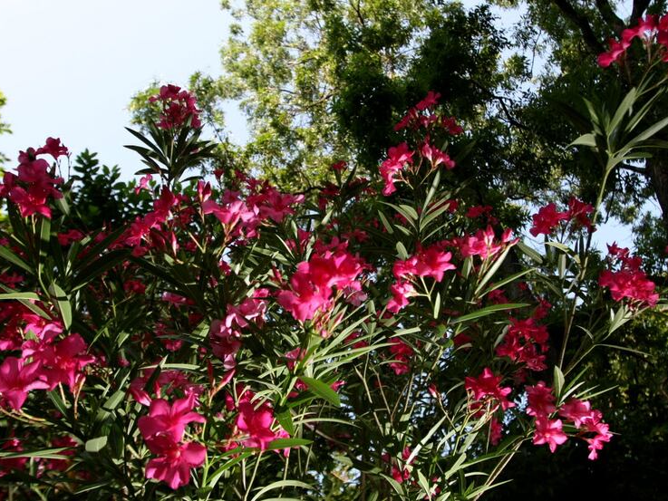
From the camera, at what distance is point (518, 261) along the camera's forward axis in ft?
15.8

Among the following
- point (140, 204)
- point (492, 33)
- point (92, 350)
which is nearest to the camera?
point (92, 350)

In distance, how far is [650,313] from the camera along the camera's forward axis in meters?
2.12

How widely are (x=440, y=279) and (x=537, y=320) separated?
960 mm

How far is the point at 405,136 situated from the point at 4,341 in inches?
156

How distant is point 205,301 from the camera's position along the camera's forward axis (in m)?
1.53

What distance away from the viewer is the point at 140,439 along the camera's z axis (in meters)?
1.56

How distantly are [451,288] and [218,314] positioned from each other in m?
0.80

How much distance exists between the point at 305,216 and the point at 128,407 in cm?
107

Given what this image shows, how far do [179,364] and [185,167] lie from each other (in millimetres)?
909

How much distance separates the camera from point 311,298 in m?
1.15

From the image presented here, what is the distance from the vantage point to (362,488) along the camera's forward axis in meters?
1.93

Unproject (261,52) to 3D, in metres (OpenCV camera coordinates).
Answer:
(-1.31, -3.57, 10.80)

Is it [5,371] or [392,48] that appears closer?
[5,371]

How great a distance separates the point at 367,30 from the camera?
722 centimetres

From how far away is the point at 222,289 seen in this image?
1510 millimetres

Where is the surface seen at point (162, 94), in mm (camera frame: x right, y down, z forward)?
(-618, -563, 2165)

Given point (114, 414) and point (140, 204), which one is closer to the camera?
point (114, 414)

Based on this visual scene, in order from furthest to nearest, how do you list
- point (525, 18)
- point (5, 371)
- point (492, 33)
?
1. point (525, 18)
2. point (492, 33)
3. point (5, 371)

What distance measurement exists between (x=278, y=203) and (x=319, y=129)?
25.4 feet

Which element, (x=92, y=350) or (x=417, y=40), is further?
(x=417, y=40)

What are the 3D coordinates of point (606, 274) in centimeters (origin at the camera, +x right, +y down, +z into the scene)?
(85, 7, 183)

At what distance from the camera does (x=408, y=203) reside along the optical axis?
229 centimetres
